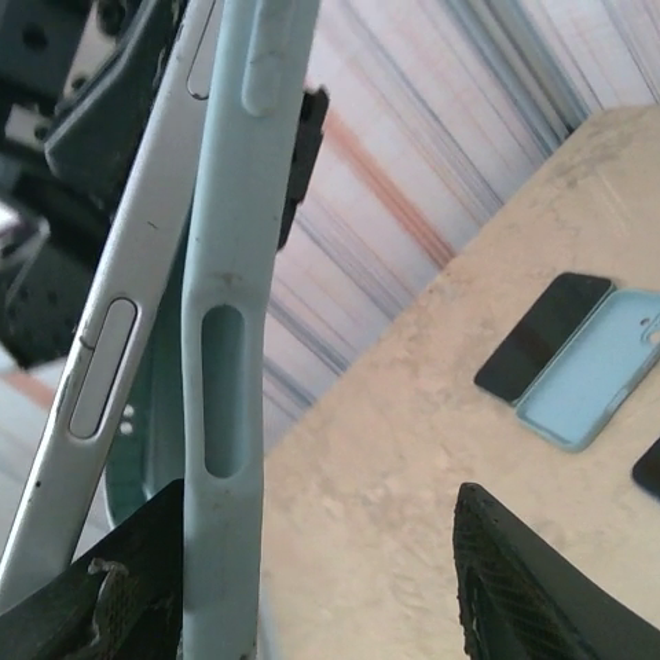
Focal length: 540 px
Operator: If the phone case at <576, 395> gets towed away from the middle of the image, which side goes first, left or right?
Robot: right
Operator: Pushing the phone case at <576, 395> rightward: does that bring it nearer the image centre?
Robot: no
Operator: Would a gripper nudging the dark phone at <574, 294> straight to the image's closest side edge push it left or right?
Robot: right
